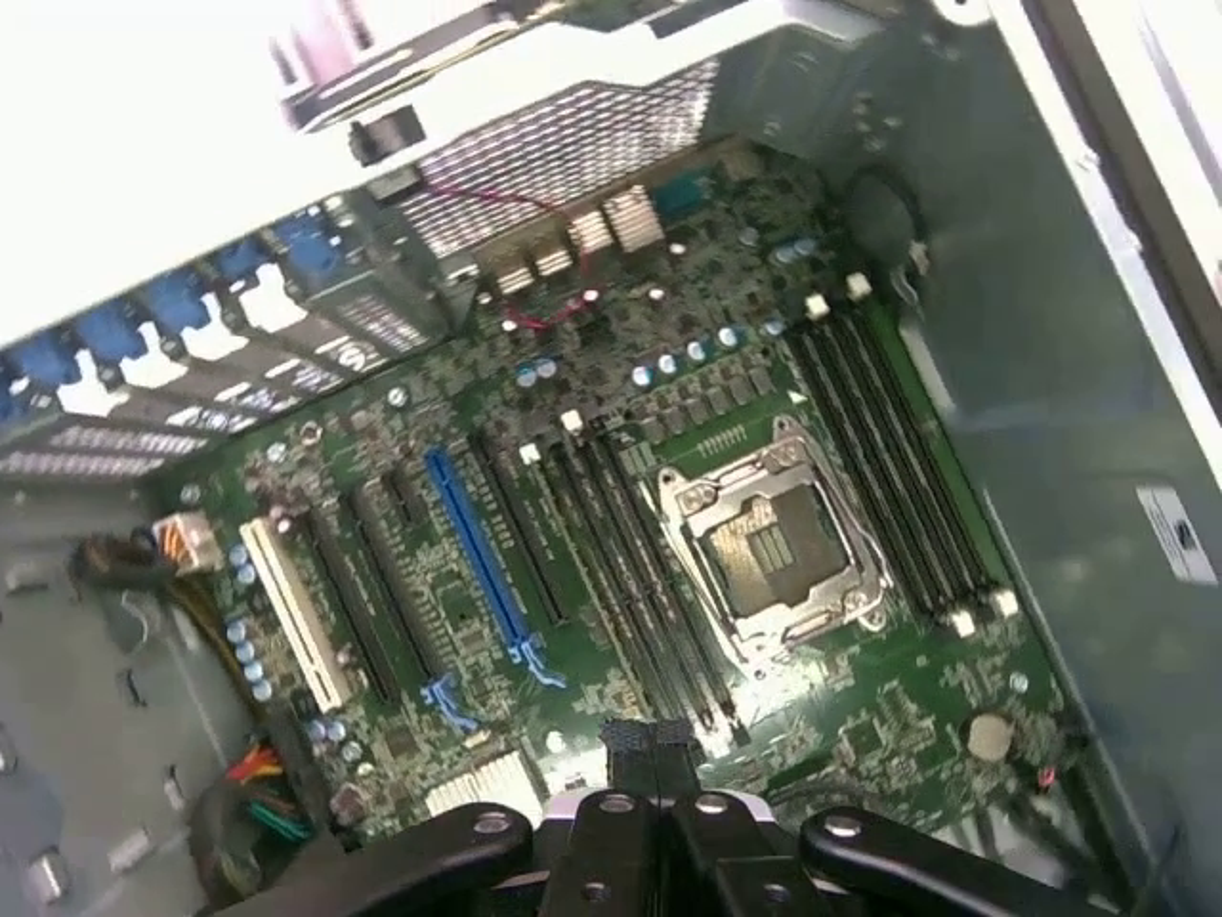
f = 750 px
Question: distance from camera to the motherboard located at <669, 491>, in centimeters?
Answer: Maybe 33.4 centimeters.

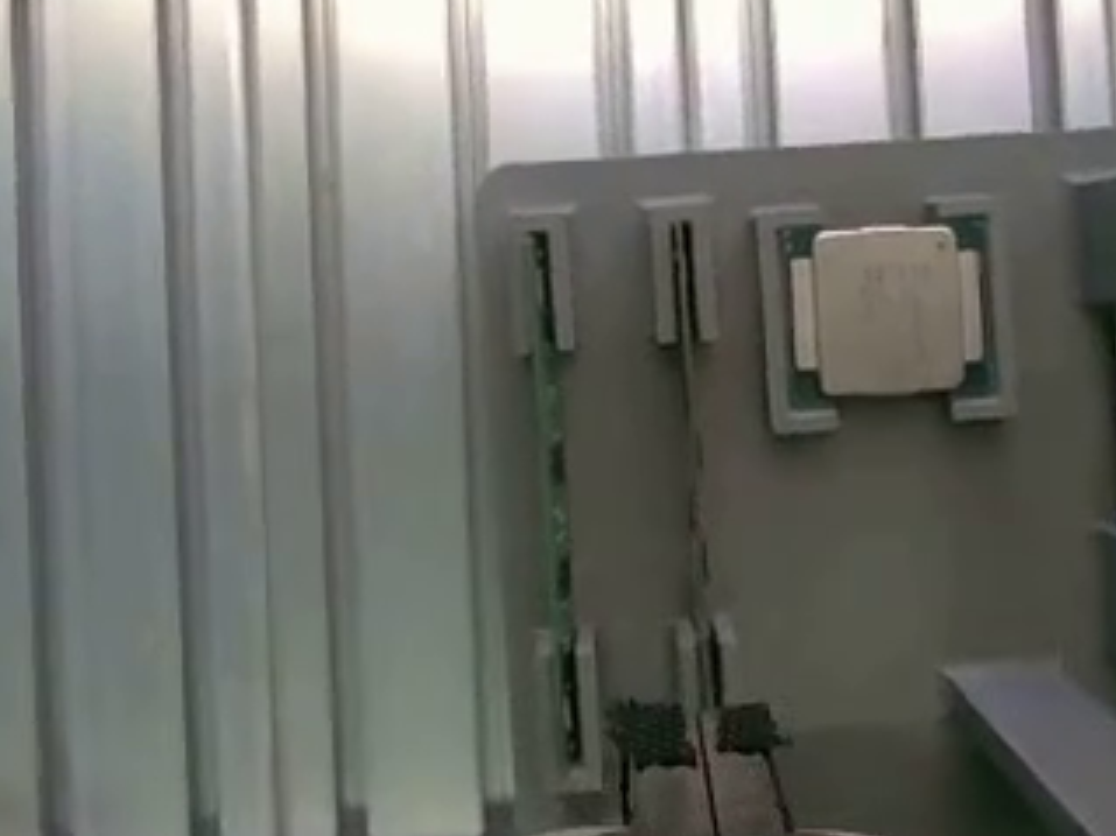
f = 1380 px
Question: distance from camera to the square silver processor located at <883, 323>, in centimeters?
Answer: Maybe 35.7 centimeters.

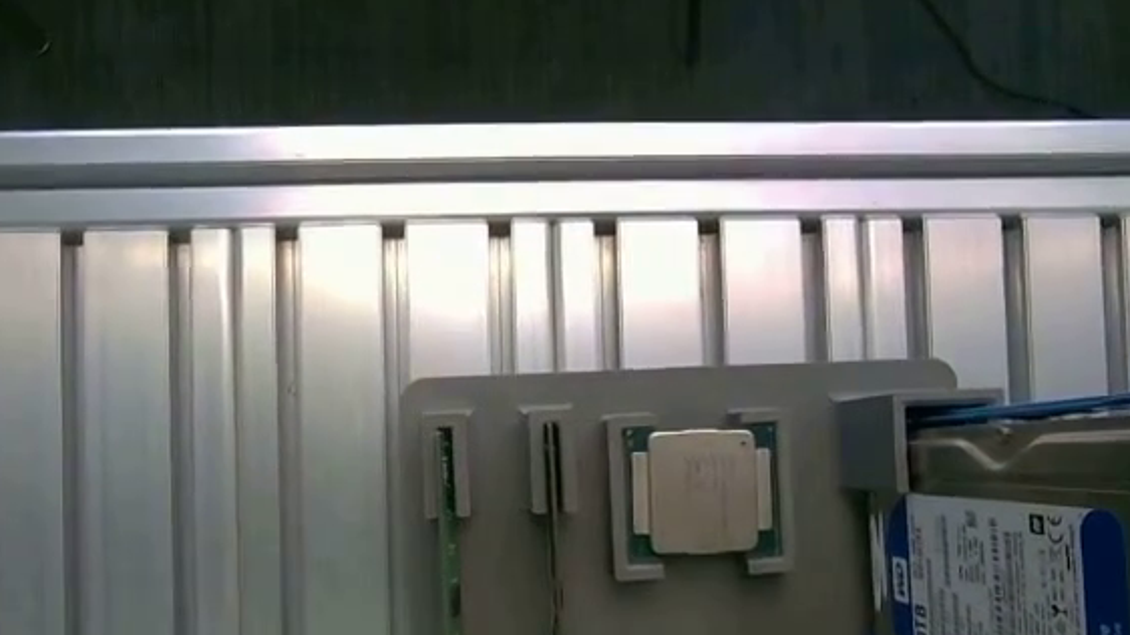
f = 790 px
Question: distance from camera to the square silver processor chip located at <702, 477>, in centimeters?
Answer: Maybe 27.7 centimeters.

